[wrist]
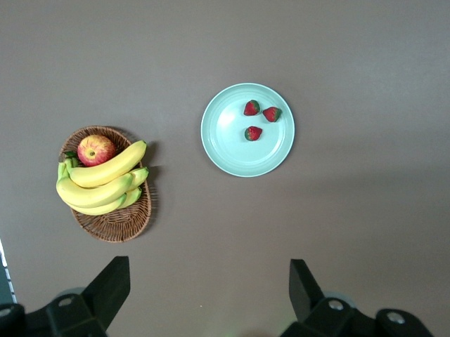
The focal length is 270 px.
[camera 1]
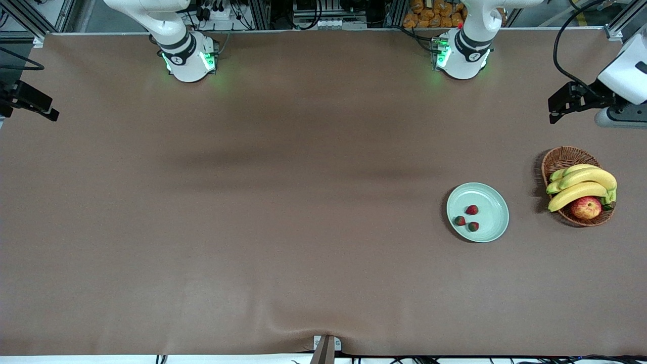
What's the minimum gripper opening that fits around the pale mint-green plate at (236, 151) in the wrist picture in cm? approx. 20.1cm
